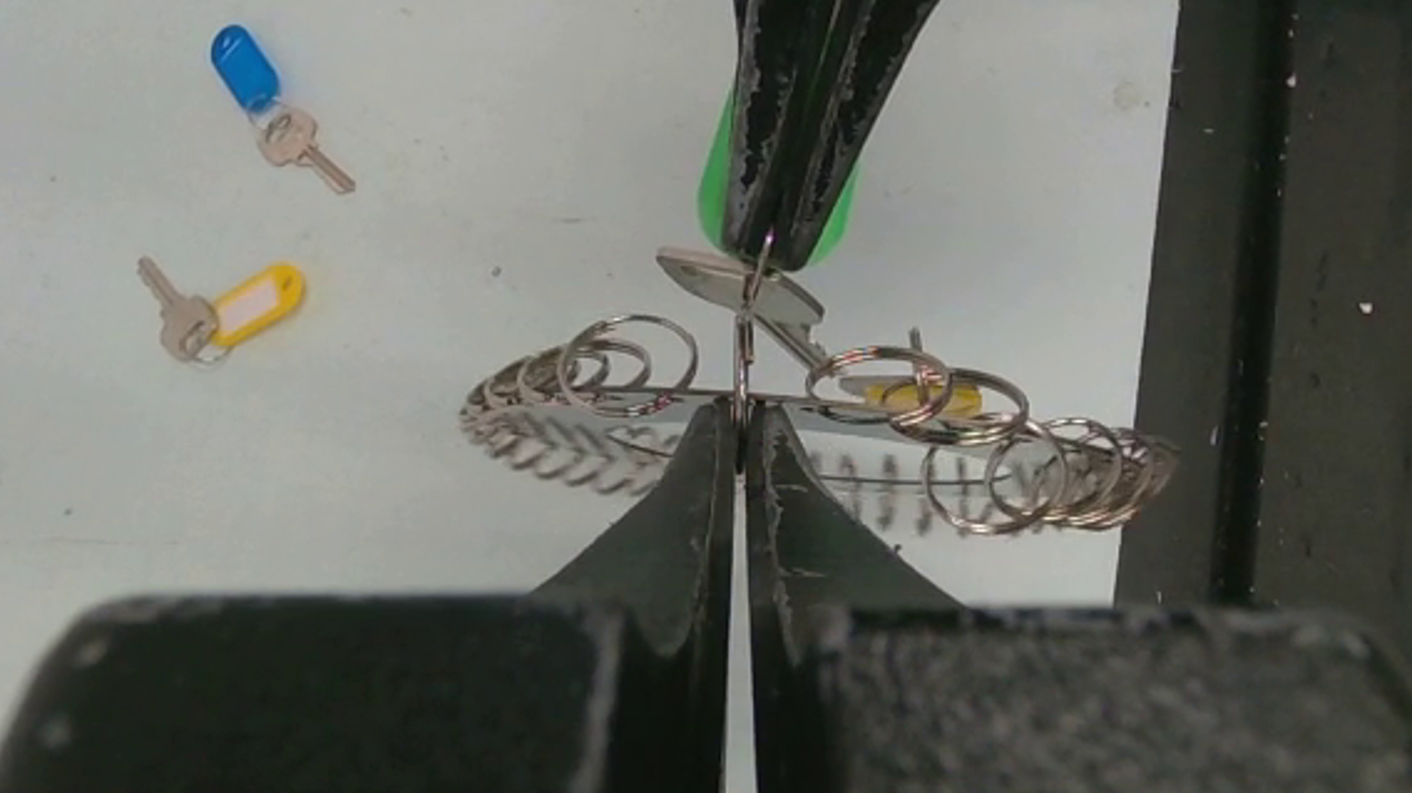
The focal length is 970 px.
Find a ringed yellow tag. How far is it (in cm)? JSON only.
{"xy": [264, 299], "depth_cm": 39.3}
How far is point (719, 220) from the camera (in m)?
0.13
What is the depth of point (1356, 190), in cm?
35.0
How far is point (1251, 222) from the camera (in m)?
0.36
